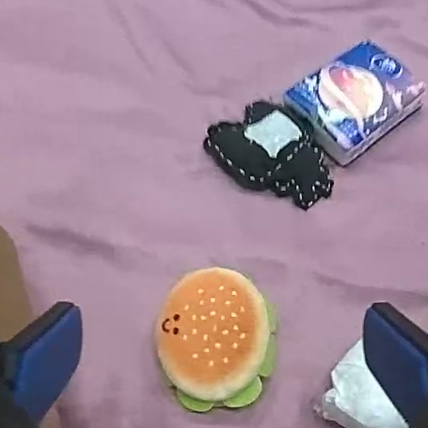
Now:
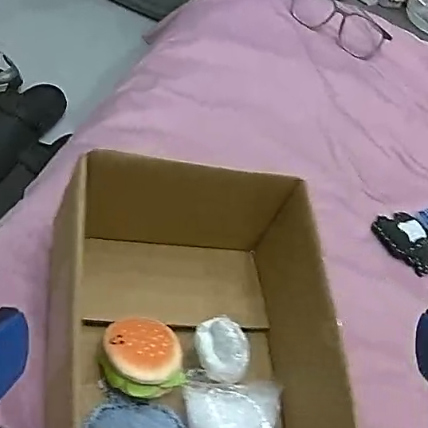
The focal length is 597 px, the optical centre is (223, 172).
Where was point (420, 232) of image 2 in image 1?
[288, 131]
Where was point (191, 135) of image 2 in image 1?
out of view
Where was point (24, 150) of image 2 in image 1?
out of view
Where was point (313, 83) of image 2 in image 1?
out of view
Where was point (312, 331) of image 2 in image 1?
out of view
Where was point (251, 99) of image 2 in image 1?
[0, 9]
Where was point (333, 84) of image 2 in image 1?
out of view
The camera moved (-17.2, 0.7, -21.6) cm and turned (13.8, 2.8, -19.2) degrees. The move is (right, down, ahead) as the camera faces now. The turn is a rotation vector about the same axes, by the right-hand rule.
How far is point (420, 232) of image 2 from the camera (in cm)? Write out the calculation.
In image 1: (288, 131)
Lens distortion: too large to triangulate
Depth by eye ≈ 53.0 cm
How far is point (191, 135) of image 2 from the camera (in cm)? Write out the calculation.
In image 1: out of view, so can't triangulate
Depth by eye ≈ 55.2 cm
